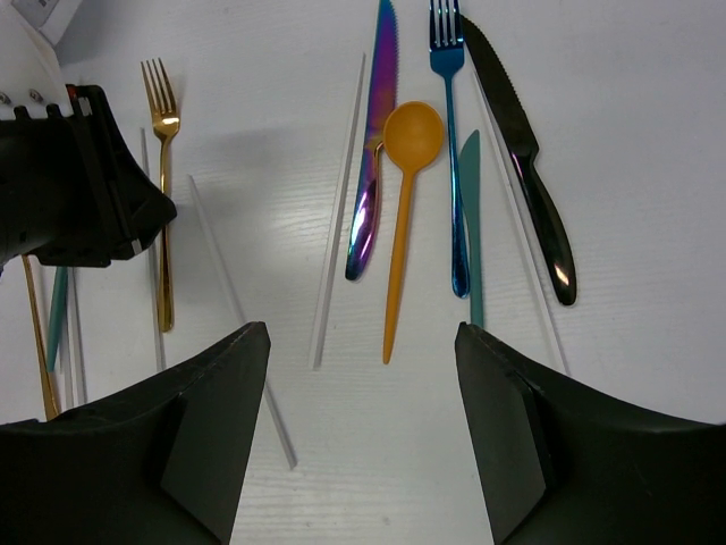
More than 30 inches between the camera and the blue fork at pixel 452,148?
a: Yes b: No
b
Distance of the teal knife at pixel 469,215 from the lens?
a: 3.1 inches b: 6.0 inches c: 11.7 inches
c
Estimate the distance between the camera and the black knife at pixel 524,160.
a: 4.7 inches b: 7.3 inches c: 3.0 inches d: 11.5 inches
d
What's the z-distance of the purple knife at pixel 374,160 from the camera?
a: 12.3 inches b: 19.4 inches
a
At what distance from the camera does the orange spoon at pixel 402,206 appear?
a: 11.9 inches b: 5.7 inches c: 24.7 inches
a
How far is point 689,340 from where the picture was taken?
a: 10.3 inches b: 21.3 inches
a
How far from the camera would you say point 251,157 is?
a: 13.3 inches b: 25.7 inches
a
Report the depth value at point 438,510.
a: 11.1 inches b: 15.8 inches
a
